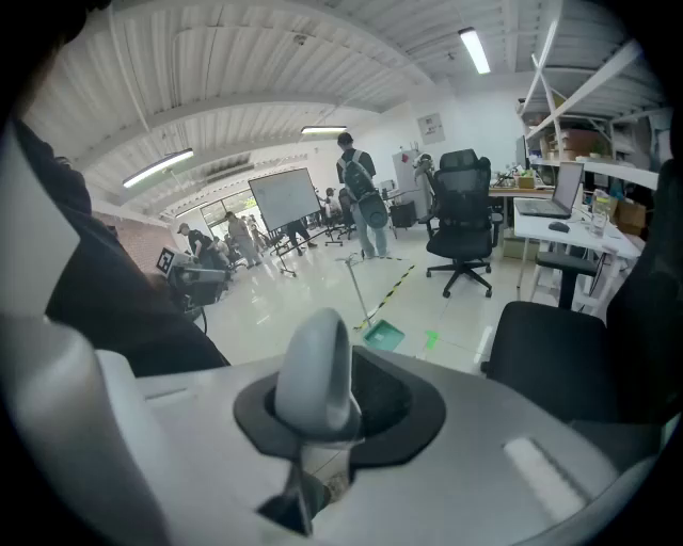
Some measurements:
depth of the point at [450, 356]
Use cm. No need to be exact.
84 centimetres.
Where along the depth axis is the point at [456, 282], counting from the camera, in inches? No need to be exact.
55 inches.
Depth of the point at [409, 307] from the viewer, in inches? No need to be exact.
53 inches.
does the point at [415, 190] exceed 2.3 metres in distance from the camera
Yes.
